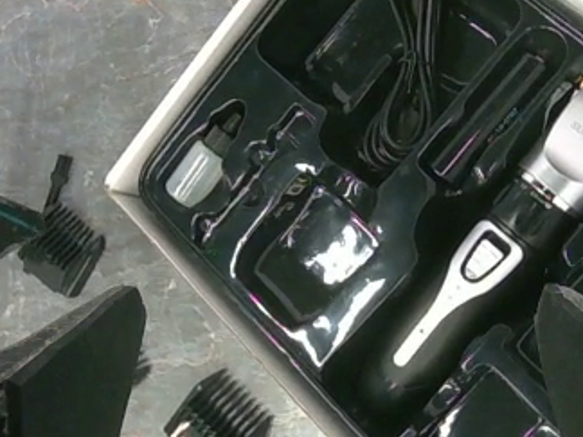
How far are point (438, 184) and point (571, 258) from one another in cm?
6.5

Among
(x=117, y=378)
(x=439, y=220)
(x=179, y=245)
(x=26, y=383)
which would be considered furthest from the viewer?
(x=179, y=245)

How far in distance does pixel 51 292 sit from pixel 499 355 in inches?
11.50

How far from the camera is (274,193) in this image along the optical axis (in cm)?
34.0

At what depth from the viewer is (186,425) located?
39.6 cm

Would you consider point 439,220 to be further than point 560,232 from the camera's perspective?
Yes

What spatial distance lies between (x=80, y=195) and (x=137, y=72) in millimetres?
86

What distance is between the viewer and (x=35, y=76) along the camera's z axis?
486 millimetres

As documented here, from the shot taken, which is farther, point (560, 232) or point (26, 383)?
point (560, 232)

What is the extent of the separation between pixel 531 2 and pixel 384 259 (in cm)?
12.8

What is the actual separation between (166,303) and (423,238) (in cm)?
17.8

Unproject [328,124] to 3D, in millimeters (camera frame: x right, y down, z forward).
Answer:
(18, -44, 334)

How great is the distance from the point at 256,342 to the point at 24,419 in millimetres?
232

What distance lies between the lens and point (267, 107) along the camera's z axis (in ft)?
1.129

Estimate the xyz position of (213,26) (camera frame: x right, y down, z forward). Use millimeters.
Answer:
(-46, -116, 426)

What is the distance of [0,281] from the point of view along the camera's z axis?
1.575ft

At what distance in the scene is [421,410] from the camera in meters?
0.309

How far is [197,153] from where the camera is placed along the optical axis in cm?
36.0

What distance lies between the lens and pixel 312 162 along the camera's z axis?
332 mm

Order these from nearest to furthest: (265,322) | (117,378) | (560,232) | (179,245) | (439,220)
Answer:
(117,378), (560,232), (439,220), (265,322), (179,245)

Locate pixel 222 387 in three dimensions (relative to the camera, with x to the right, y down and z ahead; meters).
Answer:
(-0.038, 0.094, 0.396)

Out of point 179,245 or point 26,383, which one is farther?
point 179,245

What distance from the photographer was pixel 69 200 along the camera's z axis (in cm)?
46.1
